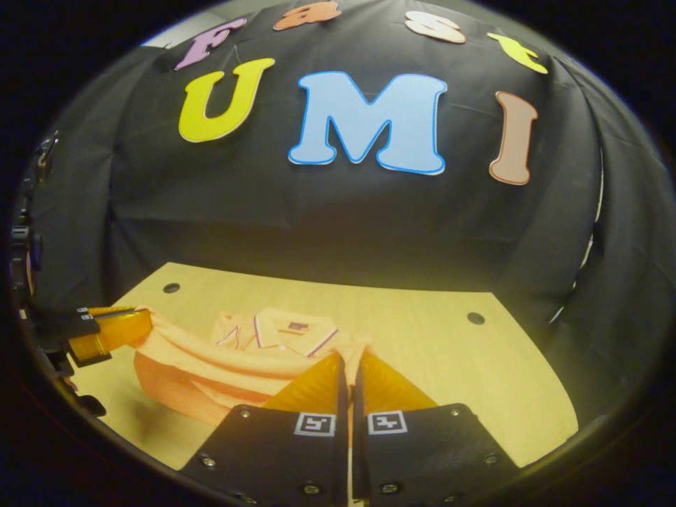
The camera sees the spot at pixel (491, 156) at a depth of 15 inches.
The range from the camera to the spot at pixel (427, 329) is 17 inches.
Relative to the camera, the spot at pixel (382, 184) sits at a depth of 18 inches.
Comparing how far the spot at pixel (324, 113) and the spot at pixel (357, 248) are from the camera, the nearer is the spot at pixel (324, 113).
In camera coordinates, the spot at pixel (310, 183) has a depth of 19 inches.
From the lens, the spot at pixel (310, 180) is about 19 inches away.
